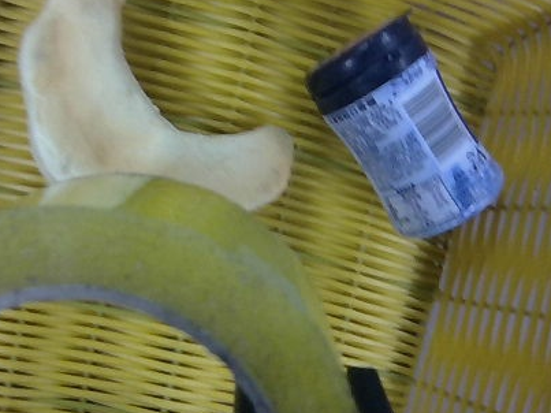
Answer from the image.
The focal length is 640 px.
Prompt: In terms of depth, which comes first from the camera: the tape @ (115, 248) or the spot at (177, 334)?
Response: The tape @ (115, 248) is the nearer one.

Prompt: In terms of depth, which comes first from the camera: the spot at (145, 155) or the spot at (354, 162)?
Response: The spot at (145, 155) is the nearer one.

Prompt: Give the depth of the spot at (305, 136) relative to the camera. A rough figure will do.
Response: About 11 inches from the camera.

